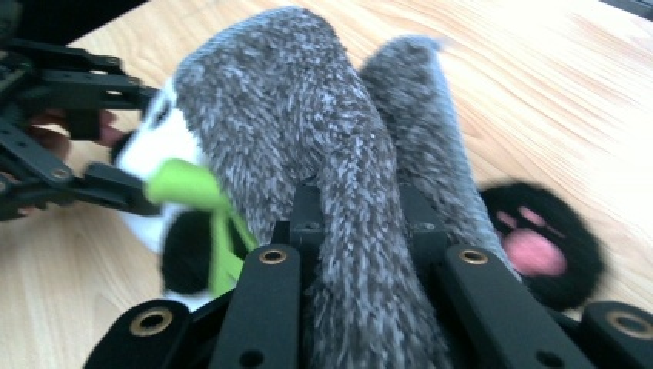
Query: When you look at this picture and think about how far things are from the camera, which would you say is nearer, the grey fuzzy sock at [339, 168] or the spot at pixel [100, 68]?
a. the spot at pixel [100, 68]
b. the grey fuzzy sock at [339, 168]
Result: b.
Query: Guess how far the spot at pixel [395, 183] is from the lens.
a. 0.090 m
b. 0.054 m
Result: a.
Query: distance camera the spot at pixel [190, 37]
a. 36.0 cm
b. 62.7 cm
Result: a.
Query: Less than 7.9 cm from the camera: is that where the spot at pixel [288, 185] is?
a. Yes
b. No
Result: b.
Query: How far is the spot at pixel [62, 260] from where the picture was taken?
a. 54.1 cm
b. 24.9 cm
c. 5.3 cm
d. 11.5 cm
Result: b.
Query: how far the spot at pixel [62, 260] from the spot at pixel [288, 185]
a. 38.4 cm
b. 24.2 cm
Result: b.
